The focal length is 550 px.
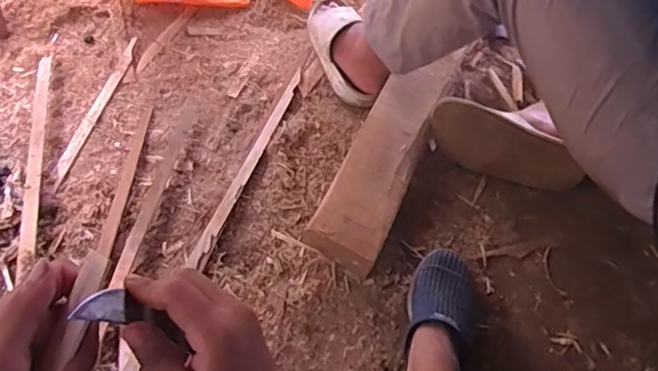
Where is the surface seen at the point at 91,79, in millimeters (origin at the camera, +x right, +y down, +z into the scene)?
(-496, -220, 1084)

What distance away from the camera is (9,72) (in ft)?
3.468

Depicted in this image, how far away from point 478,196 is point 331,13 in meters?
0.497

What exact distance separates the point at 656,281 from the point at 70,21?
1239 mm

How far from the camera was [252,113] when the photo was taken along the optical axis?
1091mm

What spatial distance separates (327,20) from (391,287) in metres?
0.586

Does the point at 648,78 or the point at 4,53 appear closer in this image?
the point at 648,78

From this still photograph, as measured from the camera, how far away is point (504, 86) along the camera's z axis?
1.206m

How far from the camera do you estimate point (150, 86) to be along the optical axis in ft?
3.591

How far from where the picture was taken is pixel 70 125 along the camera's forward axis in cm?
100.7

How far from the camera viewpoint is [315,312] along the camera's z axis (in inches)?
35.02

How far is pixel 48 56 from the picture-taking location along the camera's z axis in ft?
3.518

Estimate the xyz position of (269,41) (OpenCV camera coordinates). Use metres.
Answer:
(-0.140, -0.337, 1.242)

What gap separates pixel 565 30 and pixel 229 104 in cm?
63.2

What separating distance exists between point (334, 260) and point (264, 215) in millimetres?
147

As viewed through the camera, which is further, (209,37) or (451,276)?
(209,37)

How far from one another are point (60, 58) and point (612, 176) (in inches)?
40.46

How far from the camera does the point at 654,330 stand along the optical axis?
3.141 ft

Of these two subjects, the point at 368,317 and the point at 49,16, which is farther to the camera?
the point at 49,16

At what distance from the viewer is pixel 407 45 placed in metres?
0.930

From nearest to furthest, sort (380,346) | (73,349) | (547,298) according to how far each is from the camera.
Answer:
(73,349), (380,346), (547,298)

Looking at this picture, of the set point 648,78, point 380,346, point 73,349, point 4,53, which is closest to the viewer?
point 73,349

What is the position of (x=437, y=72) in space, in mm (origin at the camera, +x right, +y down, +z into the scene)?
(220, -234, 1132)
